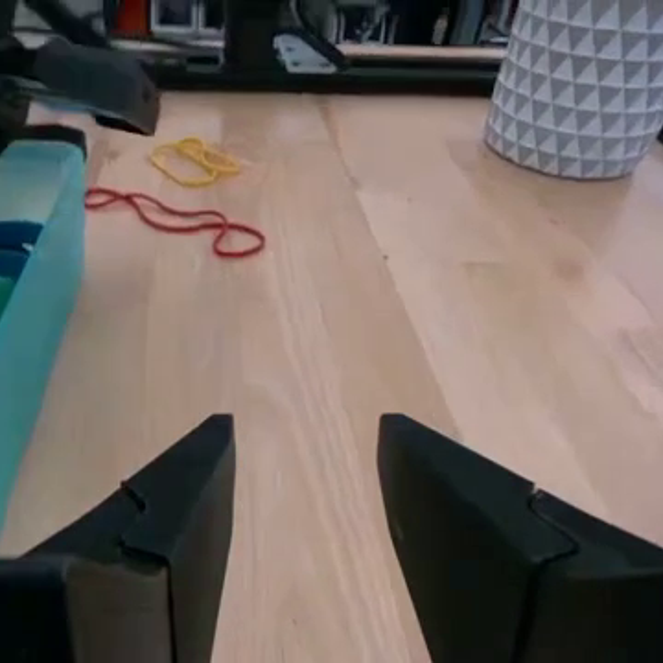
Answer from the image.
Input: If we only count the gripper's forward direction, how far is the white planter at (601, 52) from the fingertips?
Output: Approx. 35 centimeters.
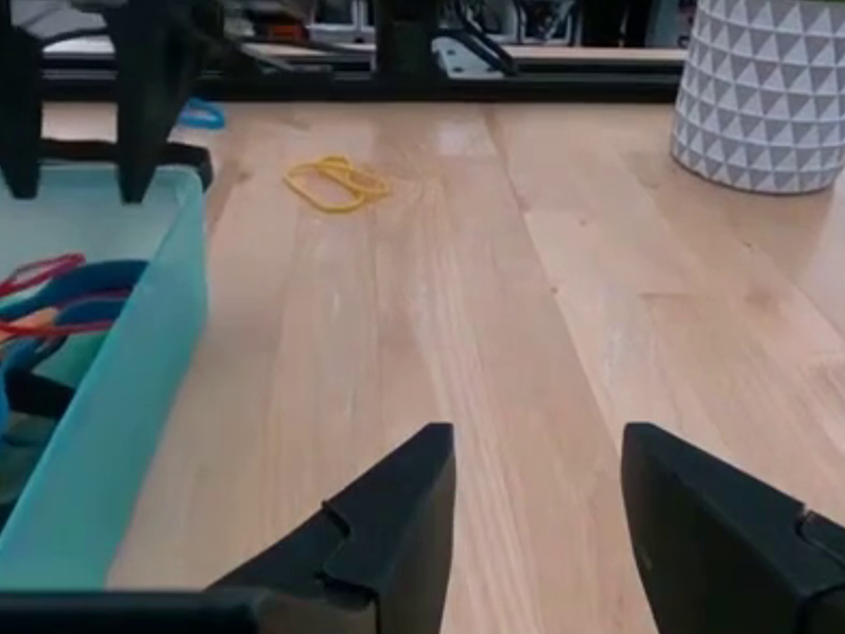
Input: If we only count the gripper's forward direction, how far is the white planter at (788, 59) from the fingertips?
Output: Approx. 37 centimeters.
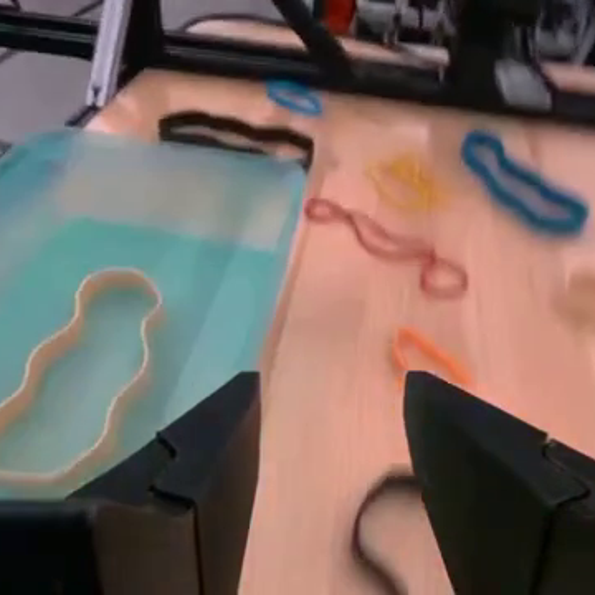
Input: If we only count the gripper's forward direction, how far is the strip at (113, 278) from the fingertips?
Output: Approx. 22 centimeters.
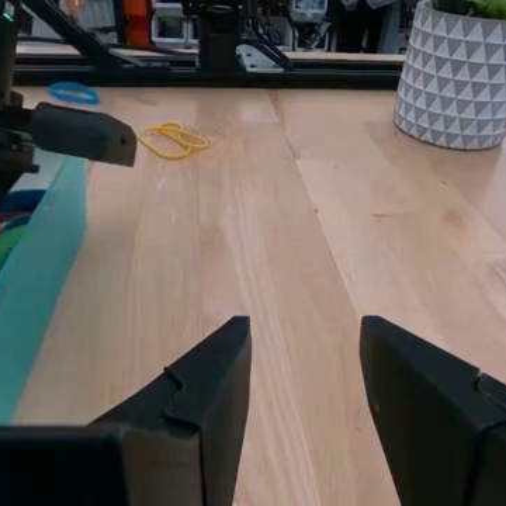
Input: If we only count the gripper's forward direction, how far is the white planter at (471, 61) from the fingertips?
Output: Approx. 37 centimeters.
